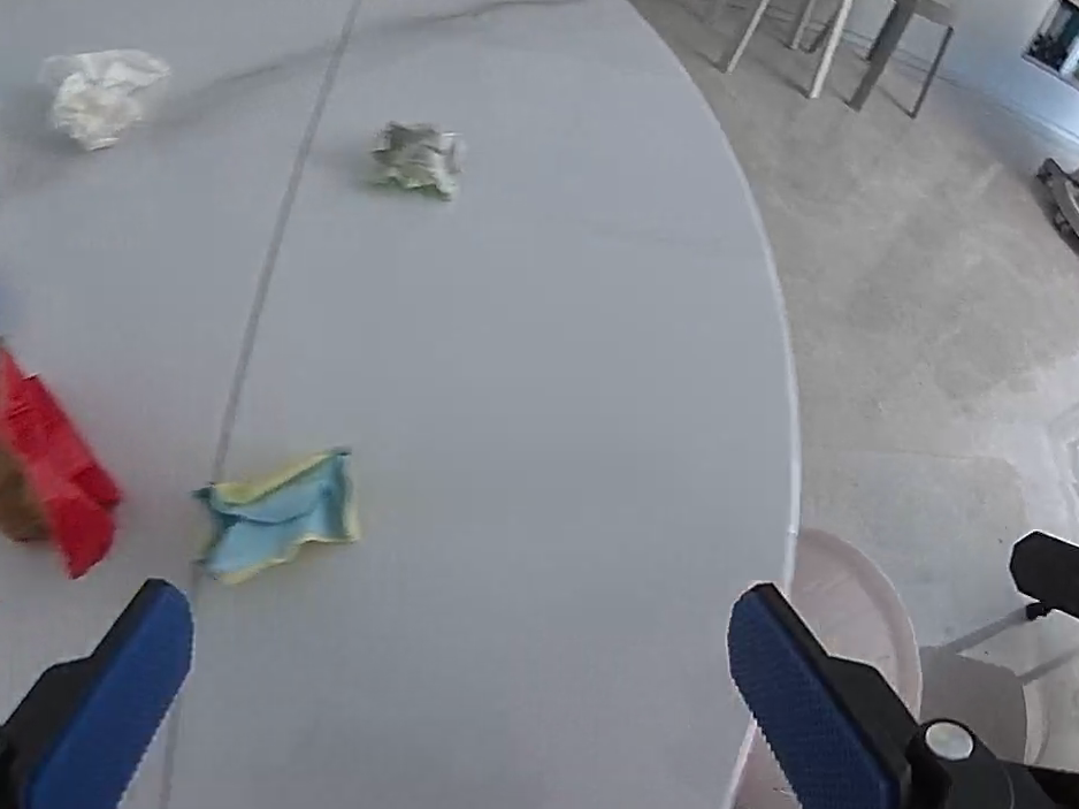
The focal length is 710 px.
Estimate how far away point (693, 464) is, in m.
0.284
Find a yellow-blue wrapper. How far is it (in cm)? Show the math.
Pixel: (280, 512)
Edges: (209, 538), (354, 495)
Size in the image = √((354 - 209)² + (538 - 495)²) = 151 px
True size ≈ 5.4 cm
Depth = focal length × true size / size in the image = 710 × 5.4 / 151 = 25.4 cm
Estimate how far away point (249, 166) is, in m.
0.338
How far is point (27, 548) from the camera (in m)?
0.239
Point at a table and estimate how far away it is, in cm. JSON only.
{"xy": [530, 351], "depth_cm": 30.2}
